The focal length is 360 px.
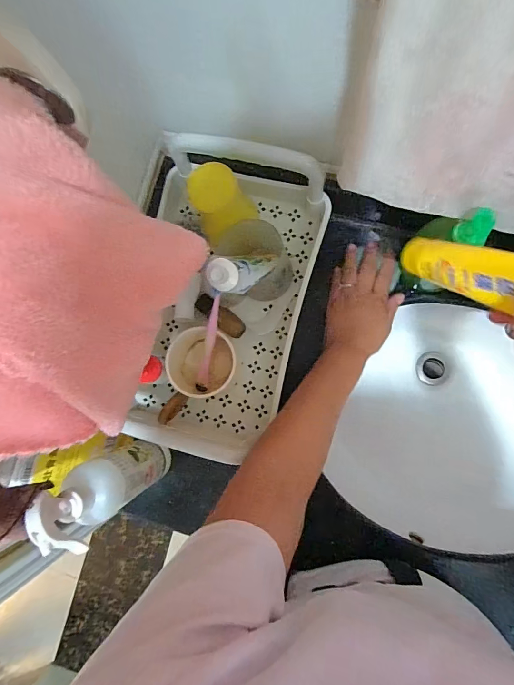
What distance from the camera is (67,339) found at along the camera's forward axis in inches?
8.21

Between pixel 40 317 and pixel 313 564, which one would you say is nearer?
pixel 40 317

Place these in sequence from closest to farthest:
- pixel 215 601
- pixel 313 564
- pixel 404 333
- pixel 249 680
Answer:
pixel 249 680
pixel 215 601
pixel 313 564
pixel 404 333

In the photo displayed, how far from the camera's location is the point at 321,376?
0.45 meters

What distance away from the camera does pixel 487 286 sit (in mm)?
304

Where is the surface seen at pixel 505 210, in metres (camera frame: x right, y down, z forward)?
(0.253, -0.134, 0.363)

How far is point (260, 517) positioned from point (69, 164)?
325mm

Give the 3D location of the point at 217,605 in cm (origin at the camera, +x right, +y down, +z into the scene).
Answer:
(-2.3, 15.4, 20.9)

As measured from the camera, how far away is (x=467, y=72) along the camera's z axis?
225 mm

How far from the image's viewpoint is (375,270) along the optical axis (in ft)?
1.64

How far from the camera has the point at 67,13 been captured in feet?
1.07

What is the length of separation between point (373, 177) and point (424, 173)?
0.04 meters

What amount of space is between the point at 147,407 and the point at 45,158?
37.4cm

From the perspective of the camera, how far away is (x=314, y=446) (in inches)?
15.94

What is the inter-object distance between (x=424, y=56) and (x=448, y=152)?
0.10m

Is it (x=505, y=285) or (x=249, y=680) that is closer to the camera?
(x=249, y=680)

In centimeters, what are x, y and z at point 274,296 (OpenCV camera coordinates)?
(2.5, -6.5, 50.4)

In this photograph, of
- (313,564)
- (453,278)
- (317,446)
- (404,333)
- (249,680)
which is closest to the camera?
(249,680)

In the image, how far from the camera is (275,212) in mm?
511

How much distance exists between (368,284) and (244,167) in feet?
0.73

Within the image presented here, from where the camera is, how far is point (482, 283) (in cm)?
30.7

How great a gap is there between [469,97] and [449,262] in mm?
127

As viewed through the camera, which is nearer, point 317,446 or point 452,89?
point 452,89
